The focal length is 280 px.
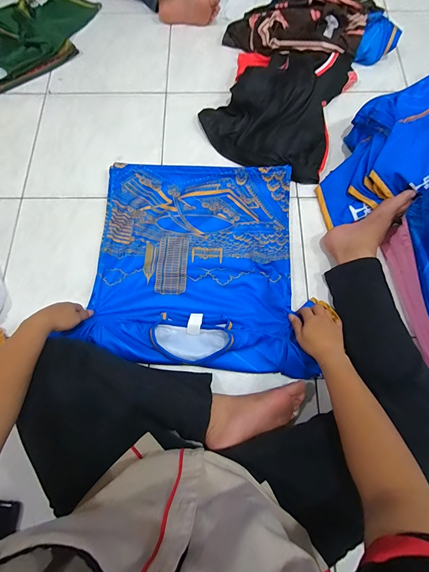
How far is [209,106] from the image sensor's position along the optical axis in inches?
36.06

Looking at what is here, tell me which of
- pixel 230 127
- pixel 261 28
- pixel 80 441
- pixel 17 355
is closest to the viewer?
pixel 17 355

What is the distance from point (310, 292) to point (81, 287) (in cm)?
59.7

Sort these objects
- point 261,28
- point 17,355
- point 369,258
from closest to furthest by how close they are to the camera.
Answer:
point 17,355, point 369,258, point 261,28

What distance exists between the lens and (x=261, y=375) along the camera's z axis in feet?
2.260

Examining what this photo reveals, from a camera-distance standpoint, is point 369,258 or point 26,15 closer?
point 369,258

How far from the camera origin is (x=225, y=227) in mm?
786

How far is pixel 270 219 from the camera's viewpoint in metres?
0.792

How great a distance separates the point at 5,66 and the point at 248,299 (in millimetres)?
1156

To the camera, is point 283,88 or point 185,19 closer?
point 283,88

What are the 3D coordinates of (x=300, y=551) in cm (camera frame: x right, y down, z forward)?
(9.4, 29.2, 31.2)

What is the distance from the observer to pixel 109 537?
30.7 cm

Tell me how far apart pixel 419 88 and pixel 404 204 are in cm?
44.2

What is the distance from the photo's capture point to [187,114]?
2.980 feet

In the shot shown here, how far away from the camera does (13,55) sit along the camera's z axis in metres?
0.986

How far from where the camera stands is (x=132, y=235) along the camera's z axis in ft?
2.545

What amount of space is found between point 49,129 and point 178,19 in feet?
2.122

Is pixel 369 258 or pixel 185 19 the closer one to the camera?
pixel 369 258

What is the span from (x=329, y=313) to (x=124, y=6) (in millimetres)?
1387

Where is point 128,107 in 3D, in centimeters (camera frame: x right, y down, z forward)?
(-28.5, -59.0, 94.2)

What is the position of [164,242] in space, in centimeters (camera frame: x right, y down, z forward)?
(-13.8, -11.8, 77.6)

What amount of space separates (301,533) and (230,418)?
0.713 ft

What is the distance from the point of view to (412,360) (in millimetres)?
549
